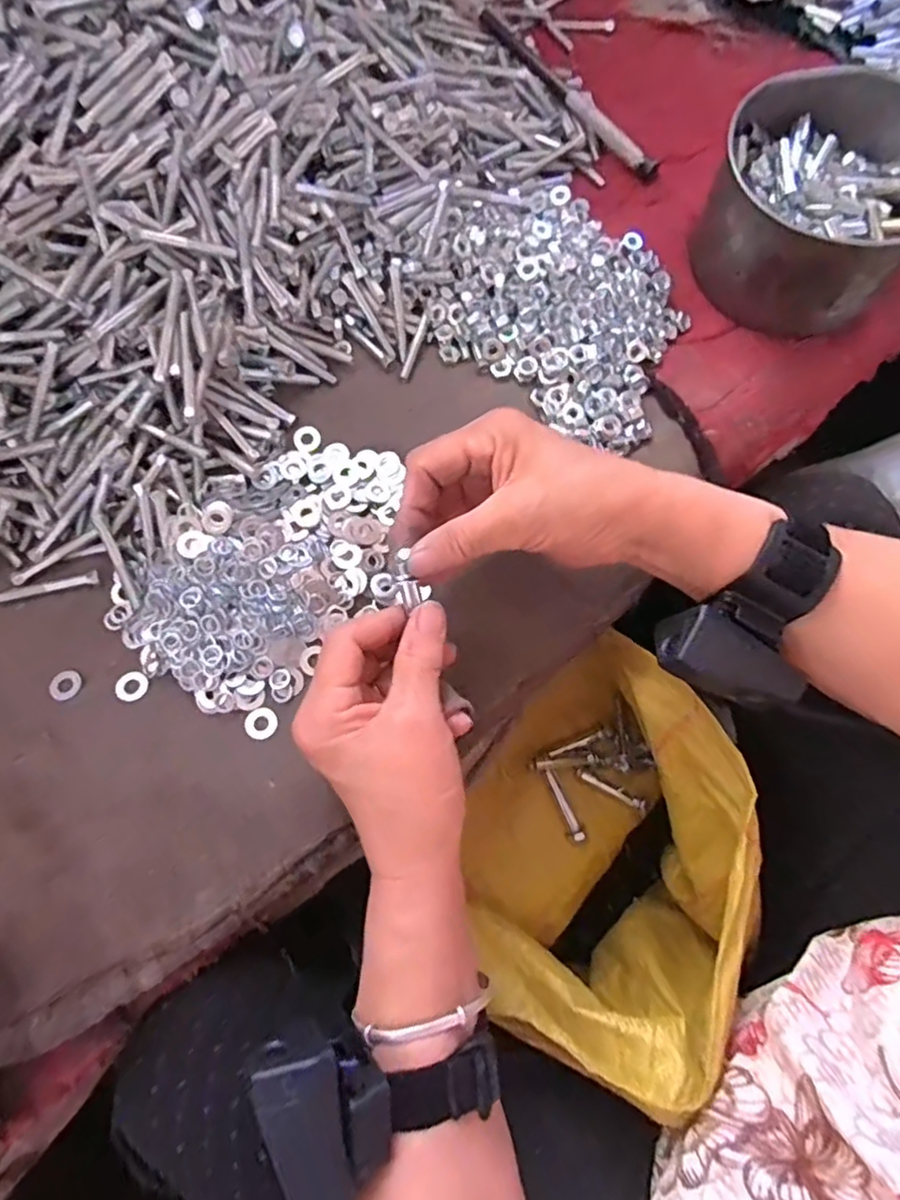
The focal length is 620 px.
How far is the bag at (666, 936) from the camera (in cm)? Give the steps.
Opposite edges: (623, 636), (623, 1099)
Real size ≈ 30.8 cm
Apparent size = 1099 - 636 = 463 px
Depth = focal length × real size / apparent size = 620 × 30.8 / 463 = 41.2 cm
